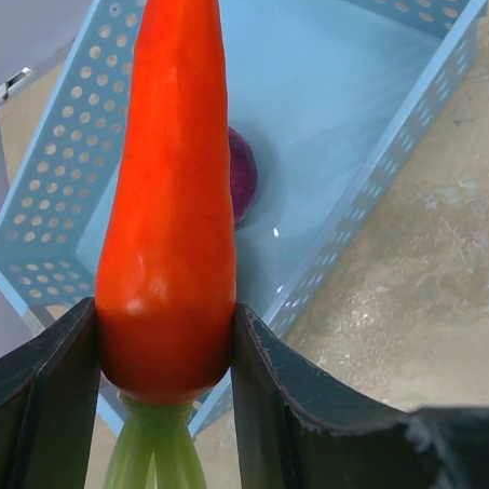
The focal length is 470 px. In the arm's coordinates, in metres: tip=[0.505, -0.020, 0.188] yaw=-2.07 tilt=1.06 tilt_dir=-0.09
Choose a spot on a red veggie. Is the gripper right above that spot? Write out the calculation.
Red veggie: at (164, 295)
Where the gripper would land: (286, 297)
Error right in the image ~ 0.017 m, ignoring height (the point only appears left of the landing spot because of the viewpoint)
Error up in the image ~ 0.006 m
Image right, in the arm's axes = (cos(yaw), sin(yaw)) = (cos(-2.07), sin(-2.07)) = (-0.479, -0.878)
Image up, in the arm's axes = (-sin(yaw), cos(yaw)) = (0.878, -0.479)
Move = error right * image right + error up * image up = 0.017 * (-0.479, -0.878) + 0.006 * (0.878, -0.479) = (-0.003, -0.018) m
Target = tip + move = (0.505, -0.020) + (-0.003, -0.018) = (0.502, -0.038) m
Length of the move = sqrt((-0.003)**2 + (-0.018)**2) = 0.018 m
Lined up (within 0.02 m)? 0.018 < 0.02, so yes
